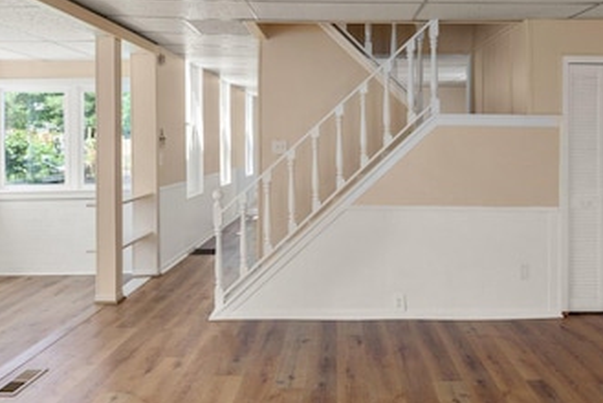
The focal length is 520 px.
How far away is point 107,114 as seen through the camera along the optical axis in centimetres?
463

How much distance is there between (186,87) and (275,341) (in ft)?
12.2

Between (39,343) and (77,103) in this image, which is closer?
(39,343)

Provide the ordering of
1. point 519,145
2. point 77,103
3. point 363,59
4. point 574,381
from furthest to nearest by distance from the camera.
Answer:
point 77,103
point 363,59
point 519,145
point 574,381

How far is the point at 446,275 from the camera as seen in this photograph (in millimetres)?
4126

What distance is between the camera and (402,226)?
4.12 metres

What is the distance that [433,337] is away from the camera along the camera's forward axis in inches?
150

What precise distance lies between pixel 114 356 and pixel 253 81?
18.1 ft

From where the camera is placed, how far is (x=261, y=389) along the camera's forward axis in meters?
3.21

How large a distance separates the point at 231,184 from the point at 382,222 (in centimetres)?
560

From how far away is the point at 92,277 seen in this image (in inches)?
238

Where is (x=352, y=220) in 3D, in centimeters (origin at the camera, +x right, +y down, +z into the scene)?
(43, 14, 415)

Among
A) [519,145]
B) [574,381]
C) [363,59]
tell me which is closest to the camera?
[574,381]

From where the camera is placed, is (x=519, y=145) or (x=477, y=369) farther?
(x=519, y=145)

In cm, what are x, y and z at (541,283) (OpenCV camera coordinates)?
(194, 65, 406)

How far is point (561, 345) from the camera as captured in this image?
11.7ft

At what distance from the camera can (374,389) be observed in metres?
3.12

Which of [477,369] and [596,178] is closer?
[477,369]

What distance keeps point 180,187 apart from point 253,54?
1.85 m

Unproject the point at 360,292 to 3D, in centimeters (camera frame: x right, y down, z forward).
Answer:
(49, 70, 423)

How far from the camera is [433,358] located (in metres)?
3.49

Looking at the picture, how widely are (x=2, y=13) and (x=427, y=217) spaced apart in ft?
11.2

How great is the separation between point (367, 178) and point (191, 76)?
3546 mm
